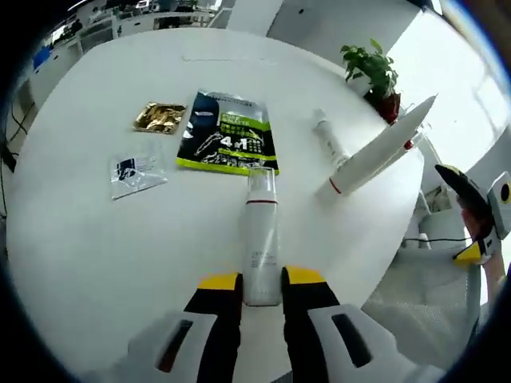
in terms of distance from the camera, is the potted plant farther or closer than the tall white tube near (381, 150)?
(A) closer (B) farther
B
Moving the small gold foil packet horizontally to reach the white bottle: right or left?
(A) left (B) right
B
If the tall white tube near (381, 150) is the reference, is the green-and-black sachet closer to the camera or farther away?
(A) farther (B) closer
A
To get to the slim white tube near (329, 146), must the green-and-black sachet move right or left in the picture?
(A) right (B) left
A
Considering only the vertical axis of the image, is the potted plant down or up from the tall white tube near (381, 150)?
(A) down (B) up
B
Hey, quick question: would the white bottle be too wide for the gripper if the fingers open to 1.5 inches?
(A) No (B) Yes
A
